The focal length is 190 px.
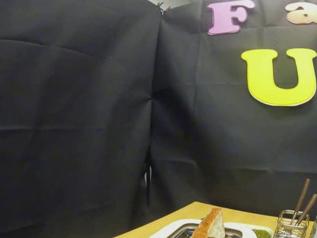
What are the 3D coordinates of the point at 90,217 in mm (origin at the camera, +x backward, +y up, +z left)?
(-645, -435, 303)

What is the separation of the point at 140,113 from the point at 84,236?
0.68 meters

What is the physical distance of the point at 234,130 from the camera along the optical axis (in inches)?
27.00

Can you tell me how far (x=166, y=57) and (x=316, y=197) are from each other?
95.3cm

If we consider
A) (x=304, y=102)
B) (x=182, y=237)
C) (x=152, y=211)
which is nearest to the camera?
(x=182, y=237)

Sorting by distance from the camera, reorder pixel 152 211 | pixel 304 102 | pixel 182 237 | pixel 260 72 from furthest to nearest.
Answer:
pixel 152 211
pixel 260 72
pixel 304 102
pixel 182 237

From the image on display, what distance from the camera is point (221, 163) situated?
0.69 m

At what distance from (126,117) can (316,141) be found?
0.77 m

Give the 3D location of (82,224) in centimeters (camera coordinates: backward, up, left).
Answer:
(-61.1, -44.9, 33.9)

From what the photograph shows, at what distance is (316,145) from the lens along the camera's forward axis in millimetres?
478

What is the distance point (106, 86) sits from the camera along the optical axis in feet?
2.58

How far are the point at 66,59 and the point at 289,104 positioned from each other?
0.87 m

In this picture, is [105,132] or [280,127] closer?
[280,127]

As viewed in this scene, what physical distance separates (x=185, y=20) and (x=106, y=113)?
0.76 meters

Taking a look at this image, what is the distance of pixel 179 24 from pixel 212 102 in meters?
0.63

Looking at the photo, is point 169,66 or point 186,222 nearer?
point 186,222

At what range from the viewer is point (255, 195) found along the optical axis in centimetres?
57.1

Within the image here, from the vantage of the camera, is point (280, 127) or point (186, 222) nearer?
point (186, 222)

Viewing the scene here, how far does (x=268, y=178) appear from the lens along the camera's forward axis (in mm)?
557

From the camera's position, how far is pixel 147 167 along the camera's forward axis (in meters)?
0.92

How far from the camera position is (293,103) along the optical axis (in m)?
0.57

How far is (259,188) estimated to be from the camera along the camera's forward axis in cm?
57.0

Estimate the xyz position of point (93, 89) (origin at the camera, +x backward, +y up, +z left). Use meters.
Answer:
(-0.746, 0.147, 0.270)
